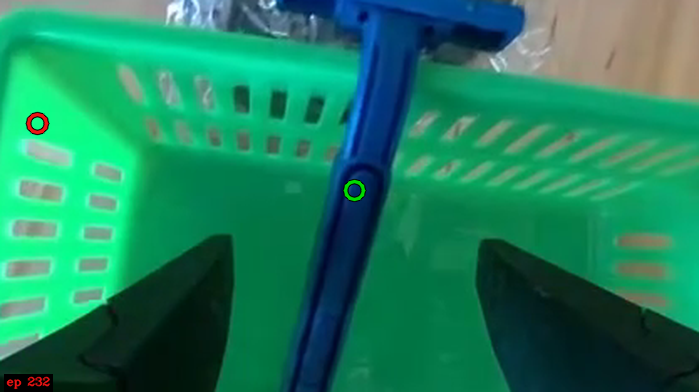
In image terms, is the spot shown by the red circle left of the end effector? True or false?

true

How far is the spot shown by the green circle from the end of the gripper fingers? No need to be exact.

The gap is 0.03 m.

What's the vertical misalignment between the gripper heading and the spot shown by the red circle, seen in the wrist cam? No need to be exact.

0.03 m up in the wrist view.

